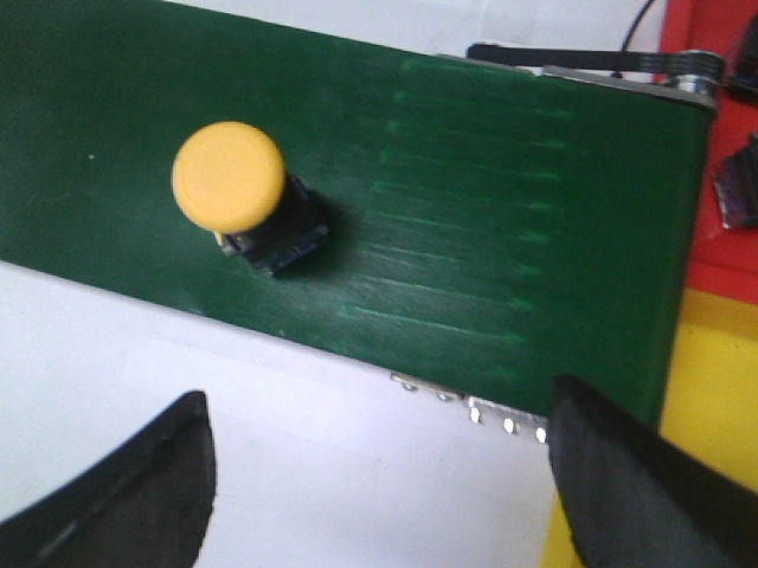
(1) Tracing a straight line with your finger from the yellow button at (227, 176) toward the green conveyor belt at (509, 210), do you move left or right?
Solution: right
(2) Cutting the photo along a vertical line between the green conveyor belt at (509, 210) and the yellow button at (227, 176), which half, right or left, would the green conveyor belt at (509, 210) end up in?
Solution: right
